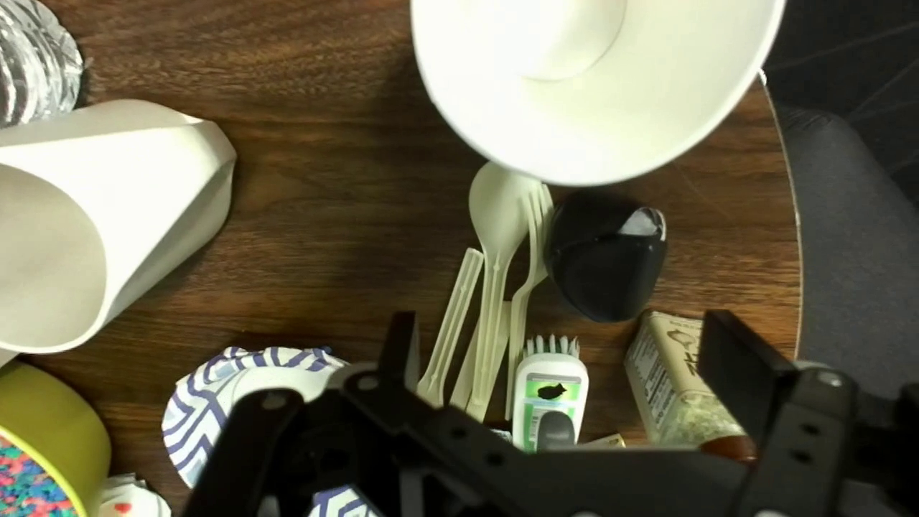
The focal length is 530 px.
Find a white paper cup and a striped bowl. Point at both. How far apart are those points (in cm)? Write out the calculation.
White paper cup: pixel (596, 108), depth: about 19.1 cm
Striped bowl: pixel (190, 424), depth: about 30.8 cm
Offset across the image: about 25.7 cm
Depth offset = 30.8 - 19.1 = 11.7 cm
Distance = sqrt(offset across the image^2 + depth offset^2) = sqrt(25.7^2 + 11.7^2) = 28.2 cm
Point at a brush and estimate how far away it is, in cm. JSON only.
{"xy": [551, 395], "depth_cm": 28.6}
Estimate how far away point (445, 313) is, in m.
0.300
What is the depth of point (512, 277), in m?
0.288
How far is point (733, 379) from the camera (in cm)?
14.1
